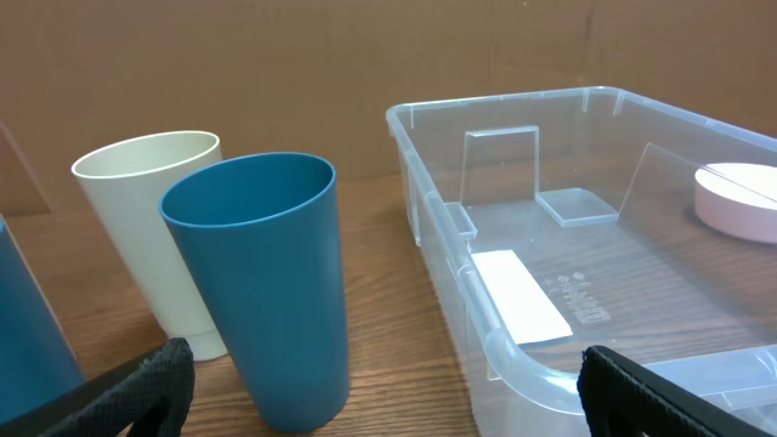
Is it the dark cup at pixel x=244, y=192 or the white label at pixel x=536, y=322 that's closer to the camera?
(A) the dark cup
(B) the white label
(A)
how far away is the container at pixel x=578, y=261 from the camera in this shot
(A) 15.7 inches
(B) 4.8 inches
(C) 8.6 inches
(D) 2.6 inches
(A)
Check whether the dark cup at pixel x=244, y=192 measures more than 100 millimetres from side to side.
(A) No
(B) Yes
(A)
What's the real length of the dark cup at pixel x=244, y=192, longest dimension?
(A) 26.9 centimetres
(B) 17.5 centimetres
(B)
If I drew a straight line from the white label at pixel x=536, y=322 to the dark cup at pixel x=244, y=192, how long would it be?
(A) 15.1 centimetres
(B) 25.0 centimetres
(B)
